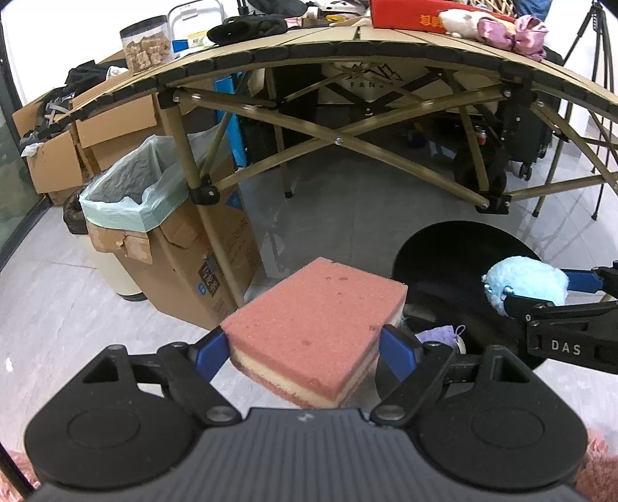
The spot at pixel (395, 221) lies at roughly 76 centimetres from the camera.
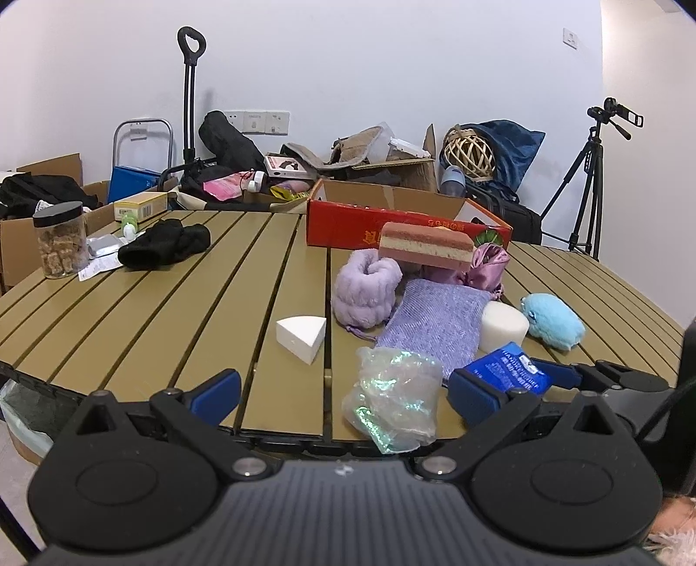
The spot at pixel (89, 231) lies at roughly 60 centimetres from the camera.
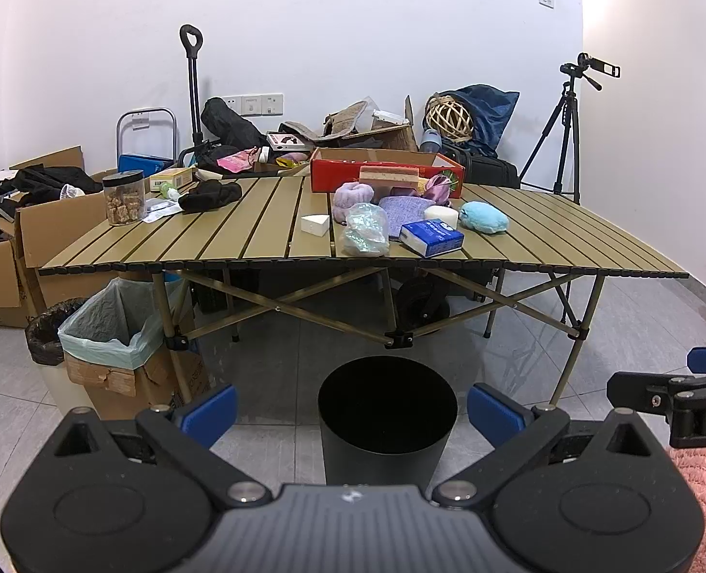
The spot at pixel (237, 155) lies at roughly 110 centimetres from the camera.
